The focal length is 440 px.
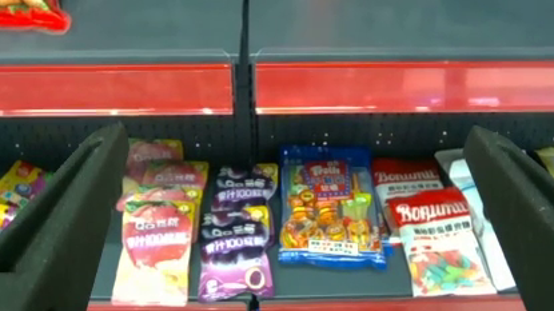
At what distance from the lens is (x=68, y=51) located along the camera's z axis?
33.8 centimetres

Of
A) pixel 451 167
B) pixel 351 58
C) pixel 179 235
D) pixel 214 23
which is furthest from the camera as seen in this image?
pixel 451 167

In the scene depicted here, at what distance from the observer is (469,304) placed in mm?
634

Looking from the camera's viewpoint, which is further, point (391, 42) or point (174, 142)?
point (174, 142)

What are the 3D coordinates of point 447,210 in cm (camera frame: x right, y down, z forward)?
(26.2, 8.4, 67.9)

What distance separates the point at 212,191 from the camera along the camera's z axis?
0.752 m

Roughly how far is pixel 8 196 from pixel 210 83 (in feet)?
1.847

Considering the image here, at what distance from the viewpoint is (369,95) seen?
34.2cm

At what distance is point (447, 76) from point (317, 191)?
39.4 centimetres

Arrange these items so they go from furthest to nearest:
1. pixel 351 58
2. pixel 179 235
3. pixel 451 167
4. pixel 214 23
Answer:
pixel 451 167
pixel 179 235
pixel 214 23
pixel 351 58

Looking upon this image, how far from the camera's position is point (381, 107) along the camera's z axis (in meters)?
0.346

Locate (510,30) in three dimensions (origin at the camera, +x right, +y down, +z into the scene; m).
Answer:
(0.193, -0.104, 0.368)

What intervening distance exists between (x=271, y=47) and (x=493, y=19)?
0.197m

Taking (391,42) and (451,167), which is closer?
(391,42)

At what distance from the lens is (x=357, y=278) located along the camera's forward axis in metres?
0.638

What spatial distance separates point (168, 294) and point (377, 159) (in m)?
0.428

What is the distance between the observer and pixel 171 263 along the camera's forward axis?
2.082 feet

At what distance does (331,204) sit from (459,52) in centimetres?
39.3

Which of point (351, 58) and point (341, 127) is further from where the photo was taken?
point (341, 127)

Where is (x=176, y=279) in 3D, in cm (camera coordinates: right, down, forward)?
(-14.3, 17.8, 62.4)

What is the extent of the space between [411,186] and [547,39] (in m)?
0.397

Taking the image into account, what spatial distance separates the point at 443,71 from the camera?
337 millimetres

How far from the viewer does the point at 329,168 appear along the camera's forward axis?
0.741m
